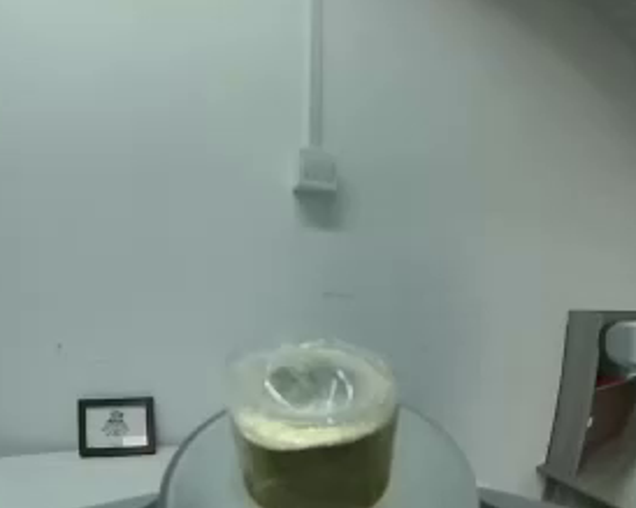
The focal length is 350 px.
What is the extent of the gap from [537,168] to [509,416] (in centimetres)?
85.3

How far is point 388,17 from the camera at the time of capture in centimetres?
93.0

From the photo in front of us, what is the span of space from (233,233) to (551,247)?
3.471ft

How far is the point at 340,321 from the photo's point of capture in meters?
0.799

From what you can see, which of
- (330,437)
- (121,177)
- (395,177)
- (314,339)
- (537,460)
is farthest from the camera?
(537,460)

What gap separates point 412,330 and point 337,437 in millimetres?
867

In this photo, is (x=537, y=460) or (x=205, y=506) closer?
(x=205, y=506)

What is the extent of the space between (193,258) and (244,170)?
218 mm

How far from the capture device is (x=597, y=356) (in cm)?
101.1

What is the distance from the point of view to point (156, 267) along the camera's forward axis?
674 millimetres

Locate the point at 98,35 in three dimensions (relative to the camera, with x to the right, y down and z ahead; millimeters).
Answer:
(-472, -501, 665)

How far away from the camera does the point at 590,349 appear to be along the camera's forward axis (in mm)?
1040

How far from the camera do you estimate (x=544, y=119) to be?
3.792 feet

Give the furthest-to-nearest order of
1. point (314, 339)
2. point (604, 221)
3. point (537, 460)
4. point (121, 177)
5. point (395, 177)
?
point (604, 221)
point (537, 460)
point (395, 177)
point (314, 339)
point (121, 177)

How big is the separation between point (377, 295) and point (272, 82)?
558 millimetres

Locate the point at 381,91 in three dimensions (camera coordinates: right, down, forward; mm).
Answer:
(163, -426, 894)

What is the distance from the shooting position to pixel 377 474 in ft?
0.181

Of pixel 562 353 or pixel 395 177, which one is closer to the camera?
pixel 395 177

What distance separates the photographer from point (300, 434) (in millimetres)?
50

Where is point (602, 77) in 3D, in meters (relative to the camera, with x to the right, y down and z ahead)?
(1.367, -0.931, 1.408)

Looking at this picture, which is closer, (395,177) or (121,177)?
(121,177)

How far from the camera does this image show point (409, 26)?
0.954 metres

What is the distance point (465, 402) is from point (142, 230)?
37.74 inches
